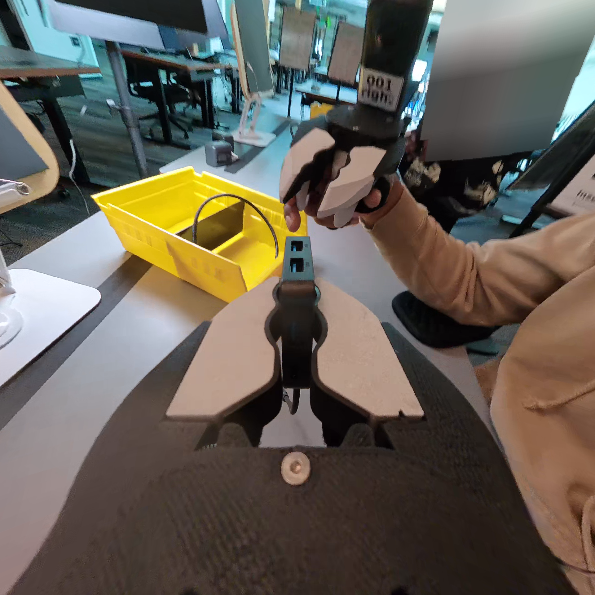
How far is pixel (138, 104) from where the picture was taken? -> 3868 millimetres
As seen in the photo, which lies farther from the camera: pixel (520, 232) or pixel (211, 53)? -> pixel (211, 53)
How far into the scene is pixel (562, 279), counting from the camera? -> 325 millimetres
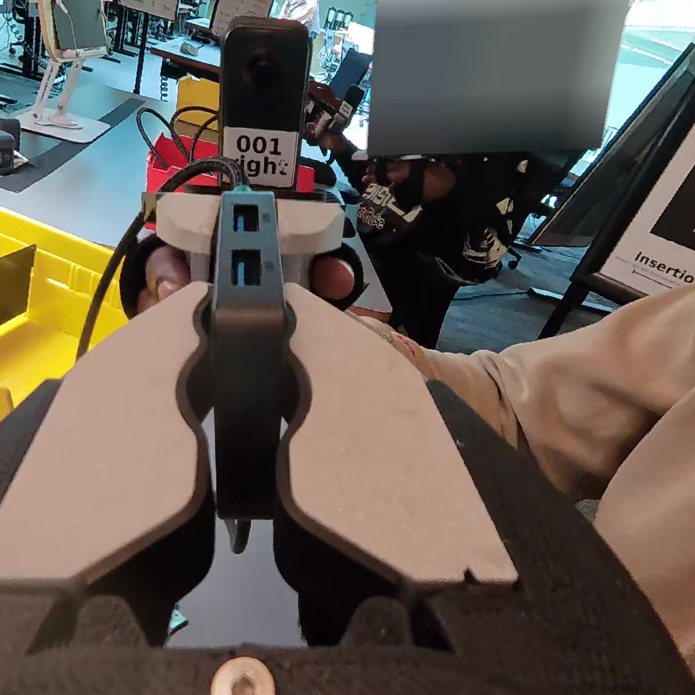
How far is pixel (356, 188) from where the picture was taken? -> 1181 millimetres
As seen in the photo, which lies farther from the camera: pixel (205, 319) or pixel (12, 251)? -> pixel (12, 251)
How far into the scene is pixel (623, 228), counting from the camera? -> 741 millimetres
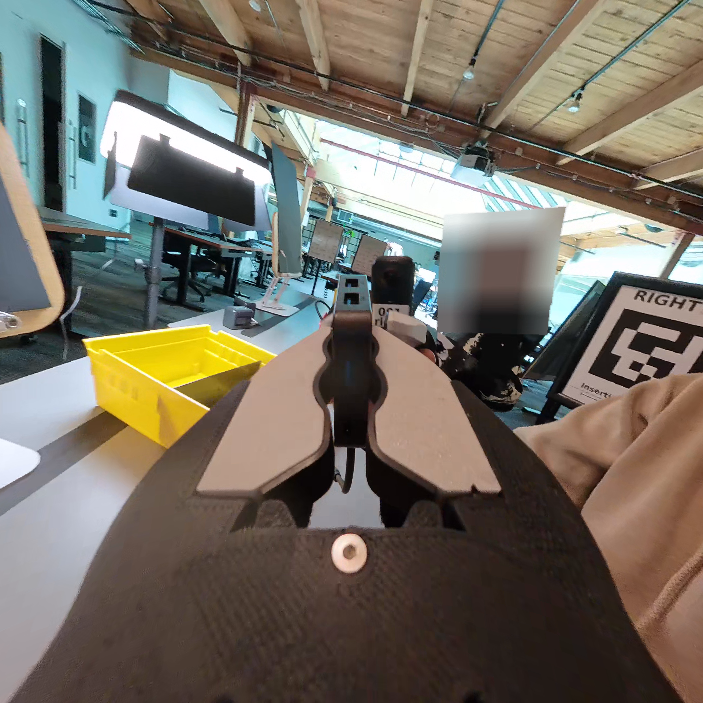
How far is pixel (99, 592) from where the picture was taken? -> 48 millimetres
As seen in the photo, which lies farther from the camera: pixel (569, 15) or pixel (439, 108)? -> pixel (439, 108)
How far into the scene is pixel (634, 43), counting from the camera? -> 2562 millimetres
